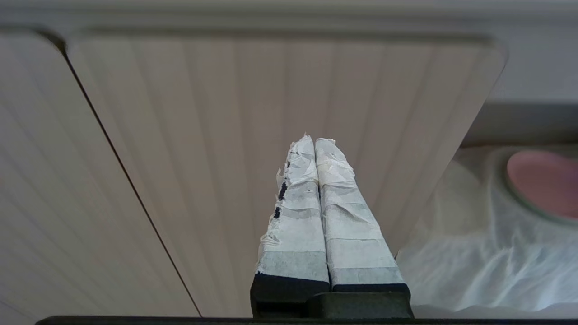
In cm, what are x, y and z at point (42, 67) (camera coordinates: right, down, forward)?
(-22.7, -9.1, 27.0)

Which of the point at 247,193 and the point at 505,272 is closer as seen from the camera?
the point at 247,193

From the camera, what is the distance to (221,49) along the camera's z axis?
262 millimetres

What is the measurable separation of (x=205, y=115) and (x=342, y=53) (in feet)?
0.495

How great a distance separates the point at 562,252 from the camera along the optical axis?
61.0 centimetres

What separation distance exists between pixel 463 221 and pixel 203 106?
57.6cm

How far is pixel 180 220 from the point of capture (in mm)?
436

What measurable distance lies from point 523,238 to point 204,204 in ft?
2.097

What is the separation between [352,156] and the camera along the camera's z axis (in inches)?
14.08

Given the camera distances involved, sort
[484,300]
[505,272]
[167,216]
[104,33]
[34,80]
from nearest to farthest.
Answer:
[104,33] → [34,80] → [167,216] → [505,272] → [484,300]

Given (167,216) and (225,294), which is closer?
(167,216)

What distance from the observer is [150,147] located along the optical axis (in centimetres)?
33.7

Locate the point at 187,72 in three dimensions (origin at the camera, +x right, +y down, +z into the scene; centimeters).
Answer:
(-9.6, -8.7, 27.6)

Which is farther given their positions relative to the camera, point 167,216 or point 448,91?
point 167,216

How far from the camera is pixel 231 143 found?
0.336 m

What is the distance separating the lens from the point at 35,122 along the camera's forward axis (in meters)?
0.311

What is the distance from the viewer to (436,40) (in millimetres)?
270

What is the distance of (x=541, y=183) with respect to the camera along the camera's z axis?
68.8cm

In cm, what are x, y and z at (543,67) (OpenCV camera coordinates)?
(26.3, -10.3, 30.5)

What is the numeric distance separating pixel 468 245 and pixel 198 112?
1.888 feet

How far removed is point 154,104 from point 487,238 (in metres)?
0.649

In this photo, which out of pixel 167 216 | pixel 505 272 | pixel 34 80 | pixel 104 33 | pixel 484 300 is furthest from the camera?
pixel 484 300

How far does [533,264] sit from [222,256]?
64.9 cm
